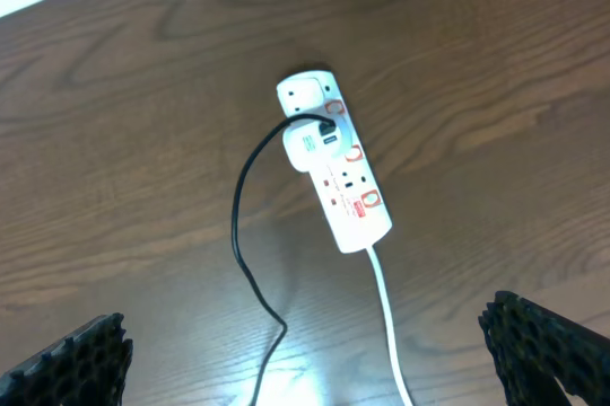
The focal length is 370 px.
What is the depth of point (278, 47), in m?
0.437
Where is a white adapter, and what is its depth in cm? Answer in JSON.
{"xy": [325, 152], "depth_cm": 37.7}
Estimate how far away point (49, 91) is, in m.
0.449
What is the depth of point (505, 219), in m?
0.425
